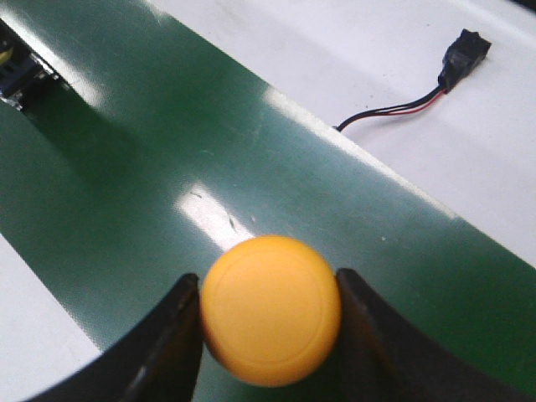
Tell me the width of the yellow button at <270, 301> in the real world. 3.5 cm.
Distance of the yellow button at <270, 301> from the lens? 10.1 cm.
